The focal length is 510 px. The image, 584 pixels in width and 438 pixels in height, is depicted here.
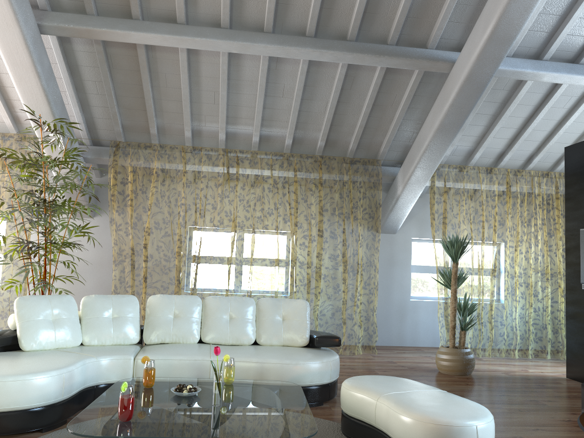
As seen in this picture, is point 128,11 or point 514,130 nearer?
point 128,11

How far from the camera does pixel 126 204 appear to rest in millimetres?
12698

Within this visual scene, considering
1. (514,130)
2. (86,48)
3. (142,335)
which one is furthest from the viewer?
(514,130)

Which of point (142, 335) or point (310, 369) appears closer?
point (310, 369)

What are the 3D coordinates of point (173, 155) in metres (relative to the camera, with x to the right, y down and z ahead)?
(-2.95, -1.56, 12.54)

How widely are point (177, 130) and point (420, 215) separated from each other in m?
3.77

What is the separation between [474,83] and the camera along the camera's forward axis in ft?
16.5

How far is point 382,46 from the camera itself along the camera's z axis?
519cm

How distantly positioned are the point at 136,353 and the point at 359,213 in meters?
8.32

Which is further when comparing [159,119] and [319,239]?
[319,239]

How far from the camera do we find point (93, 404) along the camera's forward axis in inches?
108

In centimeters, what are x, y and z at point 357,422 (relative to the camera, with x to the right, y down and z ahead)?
(41, 127, 315)

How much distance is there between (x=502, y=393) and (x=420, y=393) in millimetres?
2119

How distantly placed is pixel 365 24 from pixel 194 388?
385cm

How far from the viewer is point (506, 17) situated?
4.38m

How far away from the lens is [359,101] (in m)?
6.01

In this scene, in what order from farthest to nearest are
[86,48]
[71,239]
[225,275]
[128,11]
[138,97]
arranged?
[225,275] → [71,239] → [138,97] → [86,48] → [128,11]

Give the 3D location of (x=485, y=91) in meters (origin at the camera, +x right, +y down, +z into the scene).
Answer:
(2.23, -1.47, 5.82)

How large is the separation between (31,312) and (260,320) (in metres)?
1.84

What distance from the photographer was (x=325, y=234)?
1235 cm

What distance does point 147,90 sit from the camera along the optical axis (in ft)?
18.8

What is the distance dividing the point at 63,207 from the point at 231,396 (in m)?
3.17

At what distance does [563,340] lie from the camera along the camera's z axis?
507 inches
